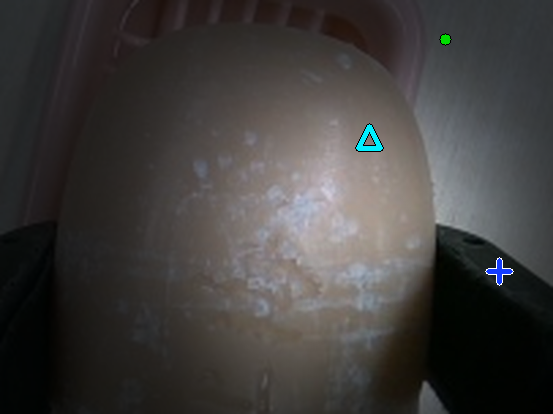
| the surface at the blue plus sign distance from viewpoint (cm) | 8.5 |
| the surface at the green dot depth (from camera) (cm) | 18.1 |
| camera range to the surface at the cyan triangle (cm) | 8.0 |
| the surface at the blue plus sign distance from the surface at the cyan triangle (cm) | 2.6 |
